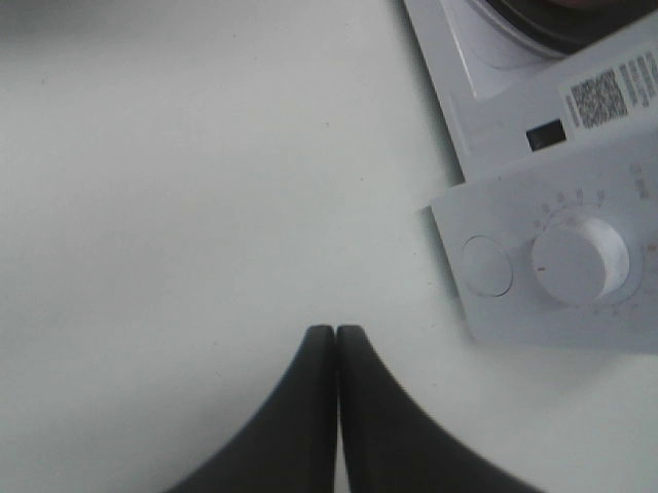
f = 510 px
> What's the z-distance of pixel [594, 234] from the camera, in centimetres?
About 22.3 cm
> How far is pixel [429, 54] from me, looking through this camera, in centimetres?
About 32.5 cm
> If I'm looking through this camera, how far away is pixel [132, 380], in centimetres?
About 23.5 cm
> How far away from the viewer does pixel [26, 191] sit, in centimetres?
About 22.3 cm
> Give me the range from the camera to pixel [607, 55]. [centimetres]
About 22.7 cm
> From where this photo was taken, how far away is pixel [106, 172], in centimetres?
About 24.0 cm
